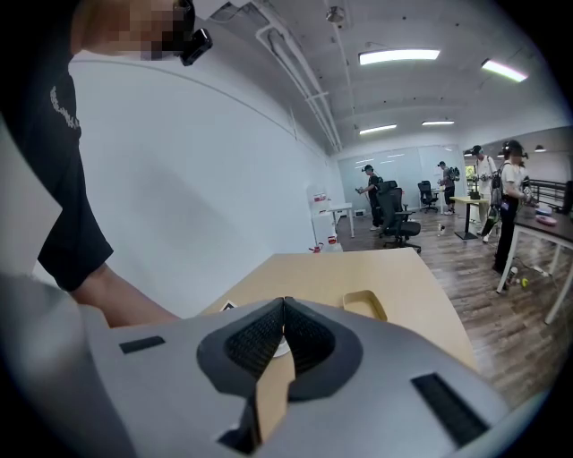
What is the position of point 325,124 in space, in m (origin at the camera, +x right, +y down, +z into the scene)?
(0.814, -2.229, 2.370)

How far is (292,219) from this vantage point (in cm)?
144.2

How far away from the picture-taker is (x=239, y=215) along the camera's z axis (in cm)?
81.3

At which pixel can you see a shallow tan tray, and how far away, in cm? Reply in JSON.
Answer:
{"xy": [364, 305], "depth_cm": 38.6}

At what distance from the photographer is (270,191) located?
44.80 inches

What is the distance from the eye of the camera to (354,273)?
601mm

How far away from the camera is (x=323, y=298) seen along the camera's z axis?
494 millimetres

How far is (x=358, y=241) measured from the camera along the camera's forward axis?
8.350 ft

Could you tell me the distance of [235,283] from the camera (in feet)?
2.391

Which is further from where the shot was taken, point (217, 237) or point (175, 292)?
point (217, 237)

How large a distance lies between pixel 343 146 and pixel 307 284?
4970mm

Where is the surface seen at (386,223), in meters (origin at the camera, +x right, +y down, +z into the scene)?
(1.457, -0.102, 1.719)

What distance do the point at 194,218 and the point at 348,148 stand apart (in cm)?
502.7

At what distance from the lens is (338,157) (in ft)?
13.717

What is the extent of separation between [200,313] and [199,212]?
1.583 ft

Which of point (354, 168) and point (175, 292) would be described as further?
point (354, 168)

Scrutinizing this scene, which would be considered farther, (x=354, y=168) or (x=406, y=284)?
(x=354, y=168)

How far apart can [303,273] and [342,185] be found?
452.5 centimetres
